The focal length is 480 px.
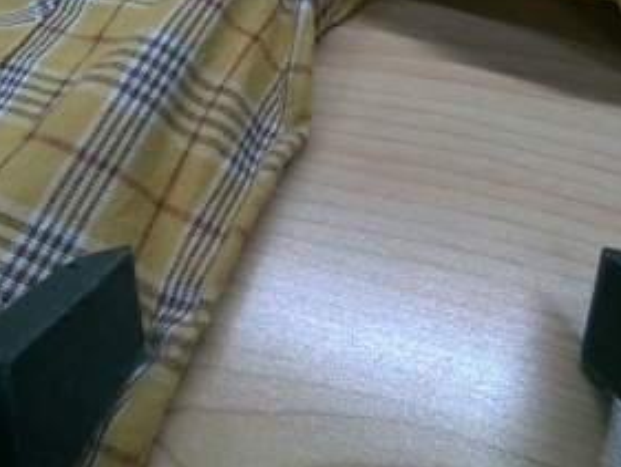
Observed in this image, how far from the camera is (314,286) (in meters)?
0.108

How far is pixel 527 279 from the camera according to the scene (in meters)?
0.108

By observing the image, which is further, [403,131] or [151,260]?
[403,131]

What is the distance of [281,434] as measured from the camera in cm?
9.4

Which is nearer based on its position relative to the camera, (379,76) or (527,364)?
(527,364)

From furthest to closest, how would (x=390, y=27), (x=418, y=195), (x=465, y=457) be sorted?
1. (x=390, y=27)
2. (x=418, y=195)
3. (x=465, y=457)

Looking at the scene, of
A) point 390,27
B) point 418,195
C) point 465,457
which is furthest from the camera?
point 390,27

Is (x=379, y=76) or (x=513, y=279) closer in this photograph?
(x=513, y=279)

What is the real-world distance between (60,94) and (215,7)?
4.8cm

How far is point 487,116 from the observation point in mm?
128

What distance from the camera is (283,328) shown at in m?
0.104

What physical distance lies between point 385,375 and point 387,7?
0.108 meters

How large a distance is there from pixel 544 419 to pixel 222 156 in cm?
9.0

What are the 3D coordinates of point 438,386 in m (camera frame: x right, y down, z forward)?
(0.026, 0.031, 0.098)

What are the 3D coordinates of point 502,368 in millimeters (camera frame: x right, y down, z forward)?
(40, 28, 99)

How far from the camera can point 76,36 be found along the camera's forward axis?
13.8cm

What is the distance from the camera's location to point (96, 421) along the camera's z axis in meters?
0.071

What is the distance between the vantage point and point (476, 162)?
122 mm

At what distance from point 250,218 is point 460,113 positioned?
63 millimetres

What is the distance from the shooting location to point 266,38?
0.402ft

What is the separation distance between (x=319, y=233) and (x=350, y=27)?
0.222 feet

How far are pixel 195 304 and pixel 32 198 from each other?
0.132ft

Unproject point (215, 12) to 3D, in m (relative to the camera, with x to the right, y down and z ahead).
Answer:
(-0.023, -0.054, 0.117)
